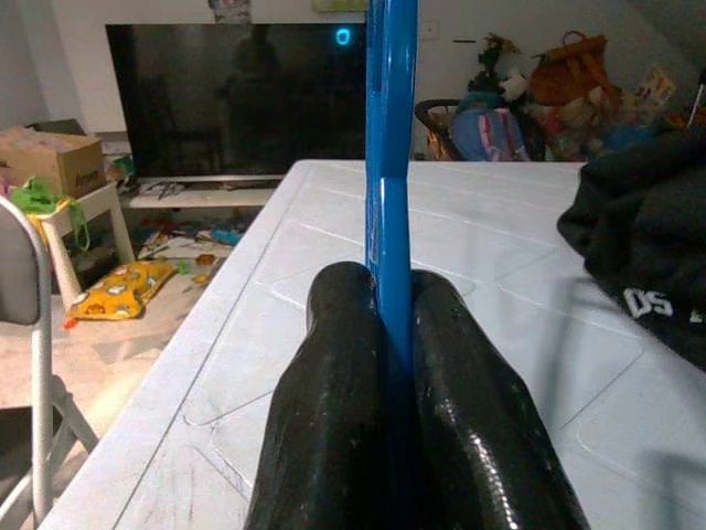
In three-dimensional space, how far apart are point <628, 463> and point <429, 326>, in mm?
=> 167 mm
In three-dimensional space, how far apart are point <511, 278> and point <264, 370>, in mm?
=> 192 mm
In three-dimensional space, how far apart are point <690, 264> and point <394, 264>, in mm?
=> 263 mm
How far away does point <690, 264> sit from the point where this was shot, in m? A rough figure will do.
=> 0.26 m
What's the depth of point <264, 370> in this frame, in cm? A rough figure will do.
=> 24 cm
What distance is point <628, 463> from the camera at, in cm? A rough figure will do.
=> 19 cm
